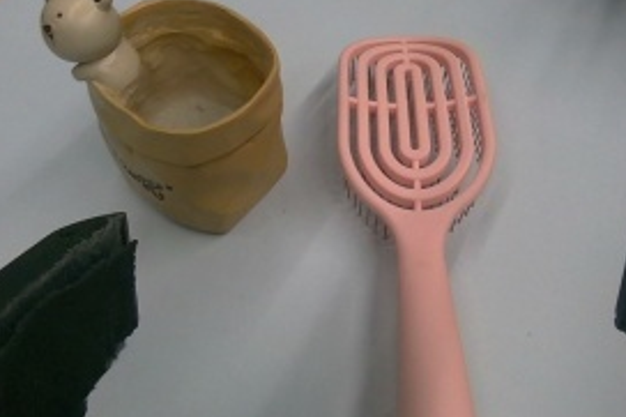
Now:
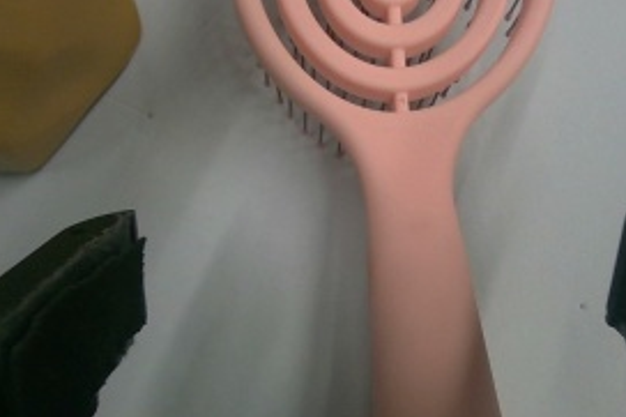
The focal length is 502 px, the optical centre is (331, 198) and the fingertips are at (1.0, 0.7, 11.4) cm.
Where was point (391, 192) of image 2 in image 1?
[409, 248]
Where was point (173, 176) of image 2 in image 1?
[292, 244]
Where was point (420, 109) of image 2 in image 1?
[427, 209]
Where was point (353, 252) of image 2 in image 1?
[390, 292]
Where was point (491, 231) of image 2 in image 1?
[472, 287]
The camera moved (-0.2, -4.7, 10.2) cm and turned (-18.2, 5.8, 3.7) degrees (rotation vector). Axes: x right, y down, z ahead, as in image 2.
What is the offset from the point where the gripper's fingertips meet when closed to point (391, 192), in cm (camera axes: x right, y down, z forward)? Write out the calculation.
Same point in image 1: (409, 248)
Lens distortion: small
Corrected for the turn = (409, 248) rotated by (18.2, -5.8, -3.7) degrees = (356, 83)
Parallax in y = 83 - 192 = -109 px
Pixels from centre = 83 - 198 = -115 px
Depth = (focal length * move down - pixels from centre * move ahead) / parallax = (502 * (-4.7) - (-115) * 10.2) / (-109) = (-2359.4 - (-1173)) / (-109) = -1186.4 / (-109) = 10.9 cm
Right of the camera = (x - centre x) * depth / focal length = (391 - 331) * 10.9 / 502 = 1.3 cm
Down from the camera = (y - centre y) * depth / focal length = (192 - 198) * 10.9 / 502 = -0.1 cm
From the fingertips = (right, down, depth) - fingertips = (1.3, -0.1, 10.9) - (1.0, 0.7, 11.4) = (0.3, -0.8, -0.5) cm
Between the fingers? yes
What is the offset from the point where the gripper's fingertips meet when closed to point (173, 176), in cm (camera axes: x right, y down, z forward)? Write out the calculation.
Same point in image 1: (292, 244)
Lens distortion: small
Corrected for the turn = (292, 244) rotated by (18.2, -5.8, -3.7) degrees = (236, 86)
Parallax in y = 86 - 176 = -90 px
Pixels from centre = 86 - 198 = -112 px
Depth = (focal length * move down - pixels from centre * move ahead) / parallax = (502 * (-4.7) - (-112) * 10.2) / (-90) = (-2359.4 - (-1142.4)) / (-90) = -1217 / (-90) = 13.5 cm
Right of the camera = (x - centre x) * depth / focal length = (173 - 331) * 13.5 / 502 = -4.2 cm
Down from the camera = (y - centre y) * depth / focal length = (176 - 198) * 13.5 / 502 = -0.6 cm
From the fingertips = (right, down, depth) - fingertips = (-4.2, -0.6, 13.5) - (1.0, 0.7, 11.4) = (-5.2, -1.3, 2.1) cm
Between the fingers? no
